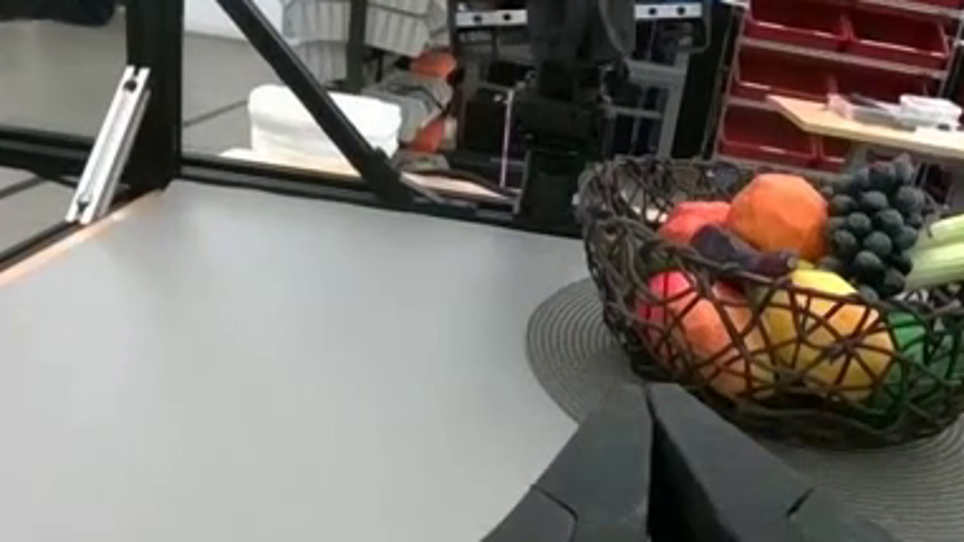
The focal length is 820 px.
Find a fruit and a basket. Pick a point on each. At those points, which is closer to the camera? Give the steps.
Fruit: pixel (778, 207), depth ≈ 54.1 cm
Basket: pixel (929, 349), depth ≈ 40.6 cm
Depths: 40.6 < 54.1
Answer: basket
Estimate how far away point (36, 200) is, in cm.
66.7
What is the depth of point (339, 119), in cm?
71.7
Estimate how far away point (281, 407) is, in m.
0.43
